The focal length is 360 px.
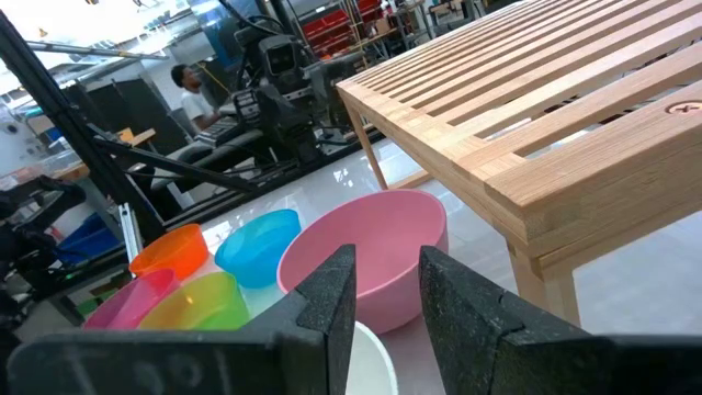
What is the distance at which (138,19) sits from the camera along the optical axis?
354.2 centimetres

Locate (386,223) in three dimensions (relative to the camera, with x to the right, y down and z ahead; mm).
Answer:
(33, 25, 376)

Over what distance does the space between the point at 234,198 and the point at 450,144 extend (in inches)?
28.41

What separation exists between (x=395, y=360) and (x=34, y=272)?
0.874 m

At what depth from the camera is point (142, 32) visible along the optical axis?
358.0cm

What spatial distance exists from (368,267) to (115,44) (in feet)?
14.197

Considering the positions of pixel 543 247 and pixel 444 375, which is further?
pixel 543 247

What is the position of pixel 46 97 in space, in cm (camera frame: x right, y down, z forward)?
(-55.6, -18.4, 63.4)

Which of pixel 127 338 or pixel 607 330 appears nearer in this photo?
pixel 127 338

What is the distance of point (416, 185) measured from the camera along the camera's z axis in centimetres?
51.6

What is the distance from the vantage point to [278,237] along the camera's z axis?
490mm

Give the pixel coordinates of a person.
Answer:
(195, 103)

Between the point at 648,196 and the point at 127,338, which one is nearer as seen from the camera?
the point at 127,338

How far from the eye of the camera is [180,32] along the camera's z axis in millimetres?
3659

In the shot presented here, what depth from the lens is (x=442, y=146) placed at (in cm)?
14.4

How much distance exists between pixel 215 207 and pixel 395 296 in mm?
632

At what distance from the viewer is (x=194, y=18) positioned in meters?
3.655

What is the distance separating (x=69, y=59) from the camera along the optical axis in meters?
3.491
